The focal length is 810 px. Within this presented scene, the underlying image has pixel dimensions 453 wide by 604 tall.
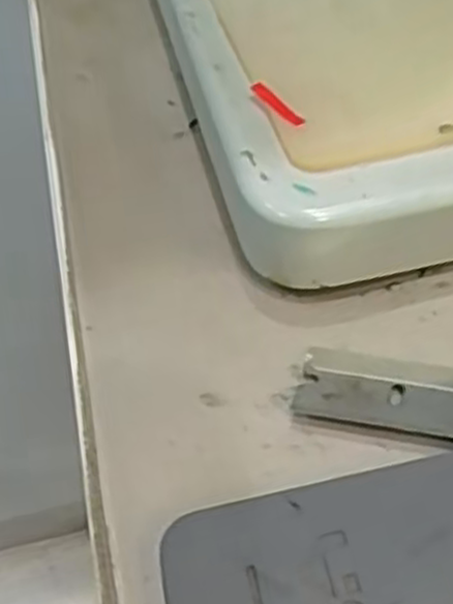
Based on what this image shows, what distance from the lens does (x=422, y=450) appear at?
0.478ft

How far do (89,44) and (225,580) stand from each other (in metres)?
0.179

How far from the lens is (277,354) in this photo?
16.6cm

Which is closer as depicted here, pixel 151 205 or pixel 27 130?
pixel 151 205

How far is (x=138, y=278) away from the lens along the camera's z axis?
184 millimetres

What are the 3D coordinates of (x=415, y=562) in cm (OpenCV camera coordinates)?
(3.1, 4.3, 13.0)

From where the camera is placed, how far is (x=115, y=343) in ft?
0.557

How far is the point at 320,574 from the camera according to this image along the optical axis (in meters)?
0.130

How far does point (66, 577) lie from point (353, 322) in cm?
90.4

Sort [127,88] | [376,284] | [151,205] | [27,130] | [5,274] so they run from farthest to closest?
[5,274] → [27,130] → [127,88] → [151,205] → [376,284]

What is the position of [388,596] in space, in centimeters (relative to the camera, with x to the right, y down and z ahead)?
(2.6, 4.8, 12.6)

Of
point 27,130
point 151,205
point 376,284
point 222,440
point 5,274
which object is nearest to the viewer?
point 222,440

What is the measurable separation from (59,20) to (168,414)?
6.28 inches

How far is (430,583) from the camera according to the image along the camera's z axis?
12.7cm

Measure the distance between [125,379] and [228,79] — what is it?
0.248ft

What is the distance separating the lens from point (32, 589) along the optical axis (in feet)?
3.244

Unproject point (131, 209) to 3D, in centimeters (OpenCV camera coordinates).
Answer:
(-2.2, -2.2, 20.2)

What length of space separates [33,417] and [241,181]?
2.398 ft

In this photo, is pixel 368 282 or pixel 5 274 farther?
pixel 5 274

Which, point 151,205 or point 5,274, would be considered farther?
point 5,274

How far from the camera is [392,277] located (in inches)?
6.86

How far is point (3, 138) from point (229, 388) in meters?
0.500

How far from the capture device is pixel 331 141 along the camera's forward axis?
0.169 metres
